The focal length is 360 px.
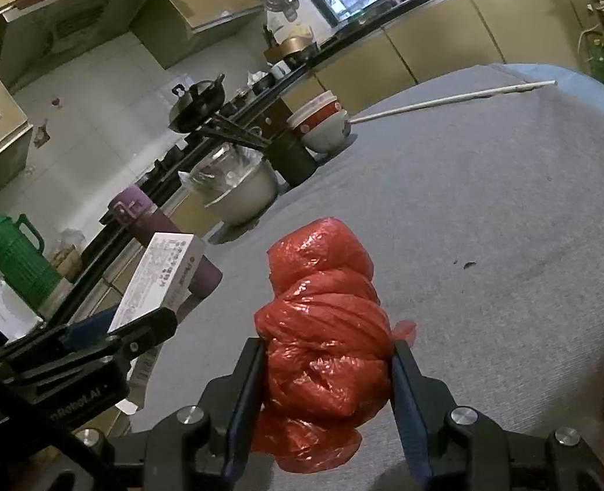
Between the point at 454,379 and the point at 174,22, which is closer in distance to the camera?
the point at 454,379

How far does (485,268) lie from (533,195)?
0.289 feet

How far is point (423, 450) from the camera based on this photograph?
66 mm

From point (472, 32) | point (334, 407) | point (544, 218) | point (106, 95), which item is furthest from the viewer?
point (106, 95)

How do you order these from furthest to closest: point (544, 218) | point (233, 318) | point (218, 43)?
point (218, 43)
point (233, 318)
point (544, 218)

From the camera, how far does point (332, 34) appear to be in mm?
1933

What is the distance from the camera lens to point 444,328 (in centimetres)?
23.7

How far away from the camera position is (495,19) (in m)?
1.107

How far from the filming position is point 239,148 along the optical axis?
0.702 metres

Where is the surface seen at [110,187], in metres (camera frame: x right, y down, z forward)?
(-0.808, -0.247, 1.344)

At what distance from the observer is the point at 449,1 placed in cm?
114.6

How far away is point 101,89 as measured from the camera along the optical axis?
4.483ft

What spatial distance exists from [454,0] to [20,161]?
1780 millimetres

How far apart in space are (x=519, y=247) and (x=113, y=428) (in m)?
0.833

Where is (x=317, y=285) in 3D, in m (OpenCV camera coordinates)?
(0.005, 0.013, 0.116)

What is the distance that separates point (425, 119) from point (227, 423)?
0.582 meters

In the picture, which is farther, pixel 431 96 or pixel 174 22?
pixel 174 22

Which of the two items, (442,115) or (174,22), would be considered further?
(174,22)

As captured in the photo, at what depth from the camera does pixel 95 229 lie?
1266 millimetres

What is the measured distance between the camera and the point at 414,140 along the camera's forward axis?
1.688ft

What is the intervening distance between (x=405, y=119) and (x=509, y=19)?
107.5 cm

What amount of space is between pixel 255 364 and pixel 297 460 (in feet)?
0.113

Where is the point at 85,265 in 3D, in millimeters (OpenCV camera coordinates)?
(-731, 64, 1052)
